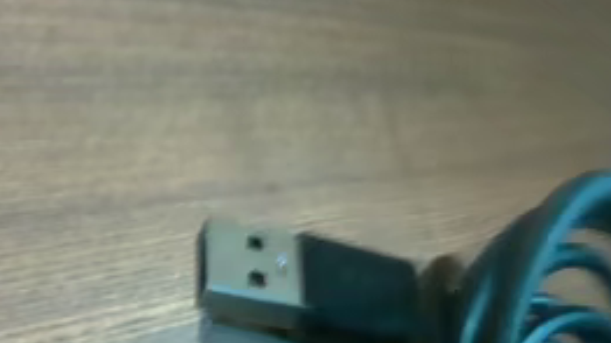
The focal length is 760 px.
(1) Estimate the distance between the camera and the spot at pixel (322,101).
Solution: 41.0 cm
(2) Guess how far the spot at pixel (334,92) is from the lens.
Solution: 41.8 cm
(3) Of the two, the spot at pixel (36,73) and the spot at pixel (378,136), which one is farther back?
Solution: The spot at pixel (378,136)
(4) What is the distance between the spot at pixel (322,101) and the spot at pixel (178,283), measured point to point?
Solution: 14.2 cm
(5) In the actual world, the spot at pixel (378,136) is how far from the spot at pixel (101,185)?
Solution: 16.8 cm
